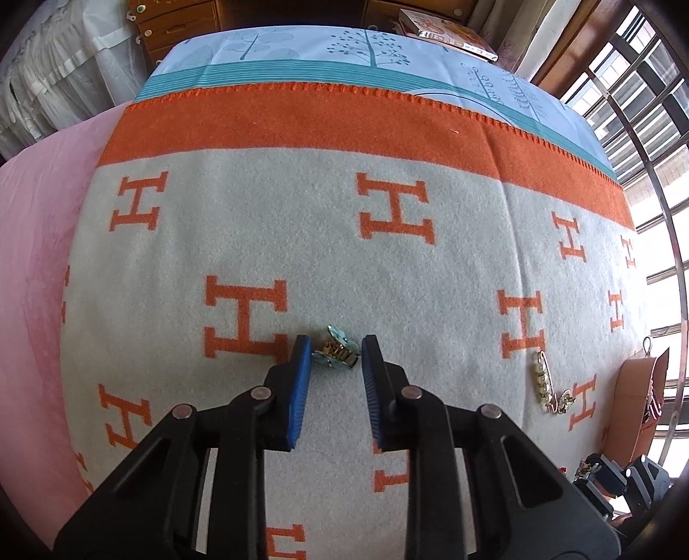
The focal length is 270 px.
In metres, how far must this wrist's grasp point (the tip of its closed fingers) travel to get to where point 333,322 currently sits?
0.009

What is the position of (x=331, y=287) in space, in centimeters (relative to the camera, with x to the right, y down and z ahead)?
(-0.3, 0.9, 13.7)

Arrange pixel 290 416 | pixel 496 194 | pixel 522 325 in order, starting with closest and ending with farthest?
pixel 290 416 < pixel 522 325 < pixel 496 194

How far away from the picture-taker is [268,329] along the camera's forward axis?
0.13 metres

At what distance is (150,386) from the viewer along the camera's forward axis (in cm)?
11.3

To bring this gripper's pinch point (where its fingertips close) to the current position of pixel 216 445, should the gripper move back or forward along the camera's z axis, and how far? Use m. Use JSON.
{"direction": "back", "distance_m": 0.065}

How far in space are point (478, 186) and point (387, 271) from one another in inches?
3.88

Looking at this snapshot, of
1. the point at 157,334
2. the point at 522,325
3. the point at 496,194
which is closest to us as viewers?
the point at 157,334

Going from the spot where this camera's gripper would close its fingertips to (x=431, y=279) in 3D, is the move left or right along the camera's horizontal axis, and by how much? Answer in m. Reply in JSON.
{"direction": "right", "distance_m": 0.053}

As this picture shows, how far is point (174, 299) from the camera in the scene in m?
0.13

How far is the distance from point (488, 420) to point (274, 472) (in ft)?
0.37

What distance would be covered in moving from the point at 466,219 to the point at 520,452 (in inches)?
5.58

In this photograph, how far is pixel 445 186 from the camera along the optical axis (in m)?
0.16

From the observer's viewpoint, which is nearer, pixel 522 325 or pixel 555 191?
pixel 522 325

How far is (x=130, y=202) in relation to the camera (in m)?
0.14

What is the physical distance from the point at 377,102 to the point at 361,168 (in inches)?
2.80

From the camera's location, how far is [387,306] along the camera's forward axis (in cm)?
13.7

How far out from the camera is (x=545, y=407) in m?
0.13

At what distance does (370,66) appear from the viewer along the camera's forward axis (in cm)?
19.2

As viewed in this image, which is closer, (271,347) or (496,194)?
(271,347)

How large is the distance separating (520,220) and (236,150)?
0.21 meters

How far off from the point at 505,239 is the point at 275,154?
0.539 feet

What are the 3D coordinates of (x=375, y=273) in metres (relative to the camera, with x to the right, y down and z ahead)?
(0.020, 0.001, 0.141)

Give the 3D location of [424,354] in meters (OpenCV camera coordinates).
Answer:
(0.047, 0.045, 0.133)

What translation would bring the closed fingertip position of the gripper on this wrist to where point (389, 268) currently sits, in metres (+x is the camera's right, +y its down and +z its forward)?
(0.029, -0.036, 0.012)

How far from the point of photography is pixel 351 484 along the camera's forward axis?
0.11 metres

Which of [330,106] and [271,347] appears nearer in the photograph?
[271,347]
